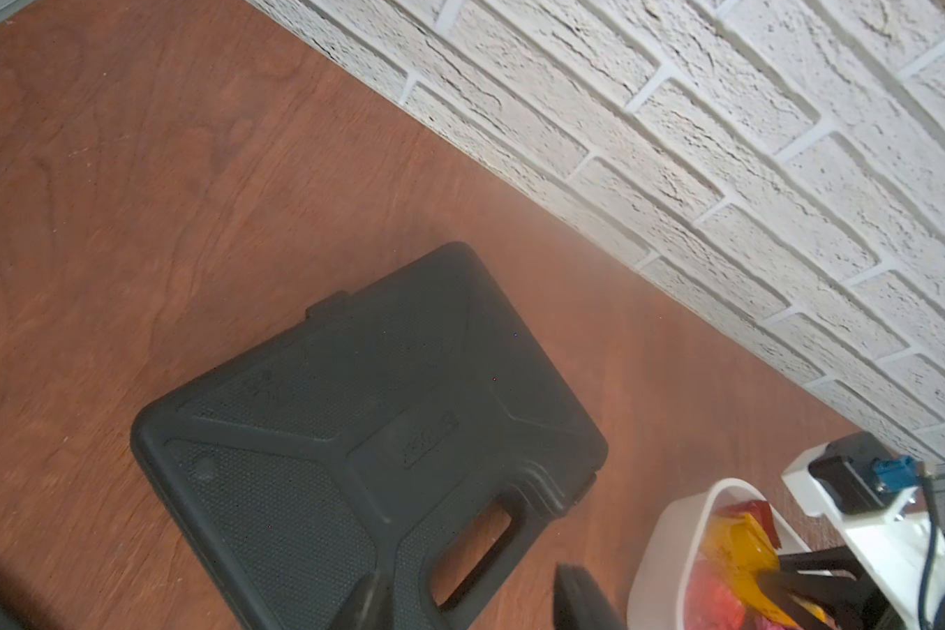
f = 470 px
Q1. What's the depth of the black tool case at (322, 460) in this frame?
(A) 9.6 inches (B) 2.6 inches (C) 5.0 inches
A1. (A) 9.6 inches

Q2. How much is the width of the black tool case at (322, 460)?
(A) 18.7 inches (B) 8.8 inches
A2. (B) 8.8 inches

